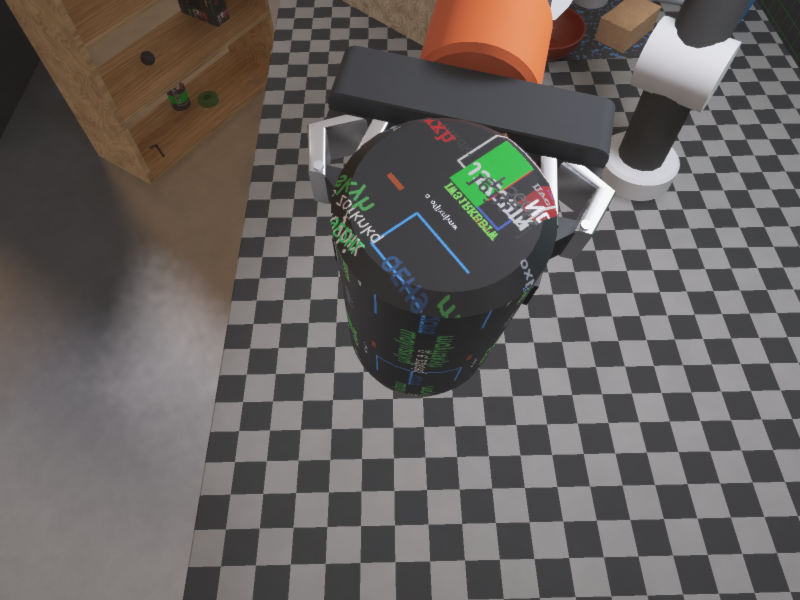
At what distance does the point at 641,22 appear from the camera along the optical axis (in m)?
0.858

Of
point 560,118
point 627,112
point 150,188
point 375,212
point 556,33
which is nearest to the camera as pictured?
point 375,212

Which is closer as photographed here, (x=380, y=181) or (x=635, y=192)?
(x=380, y=181)

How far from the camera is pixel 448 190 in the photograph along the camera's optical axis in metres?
0.179

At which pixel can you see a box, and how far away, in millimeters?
(627, 24), 854 millimeters

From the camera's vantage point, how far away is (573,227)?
0.801 ft

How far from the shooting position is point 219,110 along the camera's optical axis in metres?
2.045

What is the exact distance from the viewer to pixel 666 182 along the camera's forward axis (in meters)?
0.693

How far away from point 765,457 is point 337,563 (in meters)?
0.414

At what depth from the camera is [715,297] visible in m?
0.640

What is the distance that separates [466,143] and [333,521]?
42.2 centimetres

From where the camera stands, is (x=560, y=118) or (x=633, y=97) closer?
(x=560, y=118)

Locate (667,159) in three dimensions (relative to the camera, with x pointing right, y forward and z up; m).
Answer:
(0.332, 0.707, 0.174)

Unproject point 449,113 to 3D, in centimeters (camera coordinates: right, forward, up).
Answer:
(2.2, 25.5, 8.3)

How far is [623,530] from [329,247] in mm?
427

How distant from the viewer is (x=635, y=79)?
61.1 centimetres

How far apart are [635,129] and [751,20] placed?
0.465m

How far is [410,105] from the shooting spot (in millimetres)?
256
